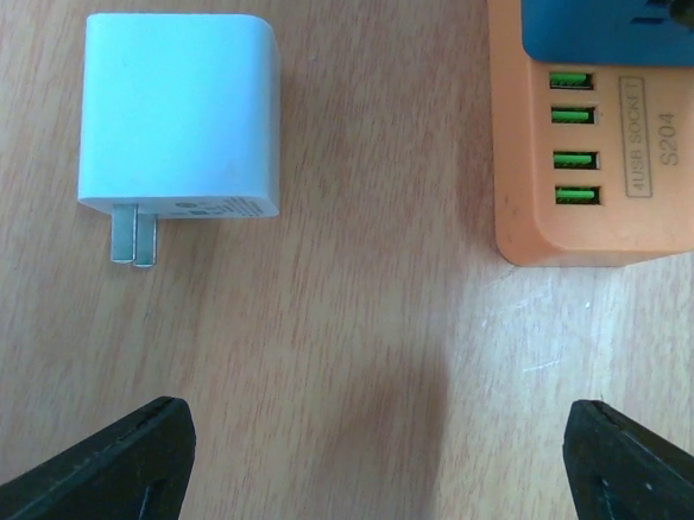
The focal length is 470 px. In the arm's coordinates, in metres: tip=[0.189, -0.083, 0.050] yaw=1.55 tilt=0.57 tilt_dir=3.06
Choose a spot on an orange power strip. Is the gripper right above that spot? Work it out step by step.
Orange power strip: pixel (603, 169)
Where the gripper would land: (374, 390)
Offset right in the image ≈ 0.058 m
Offset up in the image ≈ 0.060 m
Image right, in the arm's axes = (cos(yaw), sin(yaw)) = (cos(1.55), sin(1.55)) = (0.021, 1.000)
Image up, in the arm's axes = (-sin(yaw), cos(yaw)) = (-1.000, 0.021)
Move = offset right × image right + offset up × image up = 0.058 × (0.021, 1.000) + 0.060 × (-1.000, 0.021) = (-0.059, 0.059) m
Target = tip + move = (0.189, -0.083) + (-0.059, 0.059) = (0.130, -0.024) m
Length of the move = √((-0.059)² + 0.059²) = 0.083 m
Lined up (within 0.02 m)? 0.083 ≥ 0.02, so no
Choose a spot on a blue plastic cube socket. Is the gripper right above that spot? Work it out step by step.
Blue plastic cube socket: pixel (598, 21)
Where the gripper would land: (374, 390)
Offset right in the image ≈ 0.048 m
Offset up in the image ≈ 0.087 m
Image right, in the arm's axes = (cos(yaw), sin(yaw)) = (cos(1.55), sin(1.55)) = (0.021, 1.000)
Image up, in the arm's axes = (-sin(yaw), cos(yaw)) = (-1.000, 0.021)
Move = offset right × image right + offset up × image up = 0.048 × (0.021, 1.000) + 0.087 × (-1.000, 0.021) = (-0.086, 0.050) m
Target = tip + move = (0.189, -0.083) + (-0.086, 0.050) = (0.103, -0.033) m
Length of the move = √((-0.086)² + 0.050²) = 0.099 m
Lined up (within 0.02 m)? 0.099 ≥ 0.02, so no
